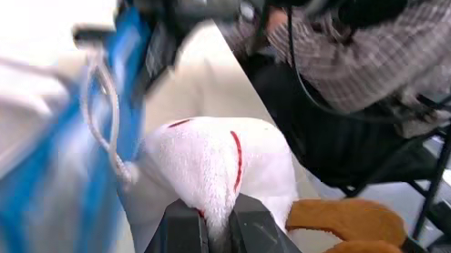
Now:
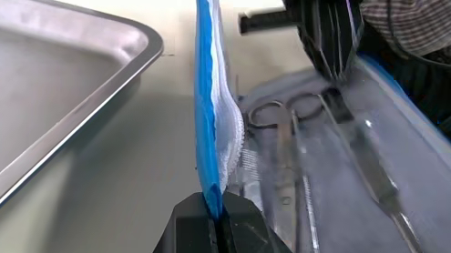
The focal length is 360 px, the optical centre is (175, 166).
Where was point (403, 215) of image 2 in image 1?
out of view
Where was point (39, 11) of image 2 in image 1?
out of view
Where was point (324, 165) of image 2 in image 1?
hidden
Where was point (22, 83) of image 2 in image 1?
out of view
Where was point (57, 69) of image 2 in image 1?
out of view
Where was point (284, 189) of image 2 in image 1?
out of view
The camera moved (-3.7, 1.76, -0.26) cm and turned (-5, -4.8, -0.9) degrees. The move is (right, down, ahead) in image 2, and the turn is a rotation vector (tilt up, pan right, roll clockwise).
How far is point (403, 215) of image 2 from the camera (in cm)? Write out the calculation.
Same point in image 1: out of view, so can't triangulate
Depth ~ 13.5 cm
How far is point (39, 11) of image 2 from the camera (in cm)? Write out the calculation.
Same point in image 1: out of view, so can't triangulate
Depth ~ 28.7 cm
